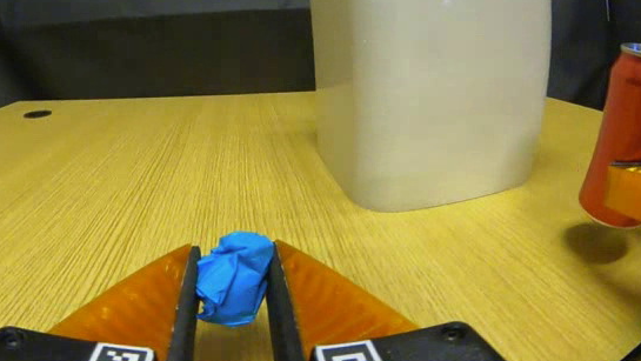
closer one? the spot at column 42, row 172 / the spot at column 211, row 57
Between the spot at column 42, row 172 and the spot at column 211, row 57, the lens is nearest to the spot at column 42, row 172.
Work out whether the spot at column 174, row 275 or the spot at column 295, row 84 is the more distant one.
Given the spot at column 174, row 275 and the spot at column 295, row 84, the farther one from the lens is the spot at column 295, row 84.
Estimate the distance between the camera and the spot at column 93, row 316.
The scene depth at the spot at column 93, row 316 is 88 mm.
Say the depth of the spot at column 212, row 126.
The camera sees the spot at column 212, row 126 at a depth of 483 mm.
